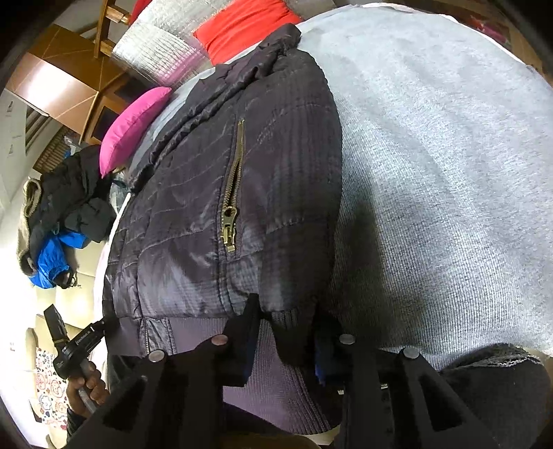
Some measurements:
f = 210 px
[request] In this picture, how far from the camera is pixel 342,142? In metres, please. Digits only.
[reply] 0.123
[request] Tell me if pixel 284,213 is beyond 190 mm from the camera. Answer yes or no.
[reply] No.
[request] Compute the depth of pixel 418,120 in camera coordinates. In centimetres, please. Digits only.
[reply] 9.8
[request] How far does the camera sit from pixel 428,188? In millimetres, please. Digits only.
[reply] 84
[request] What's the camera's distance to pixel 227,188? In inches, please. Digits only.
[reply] 6.4
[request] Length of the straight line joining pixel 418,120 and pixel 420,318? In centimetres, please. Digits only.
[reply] 11.9
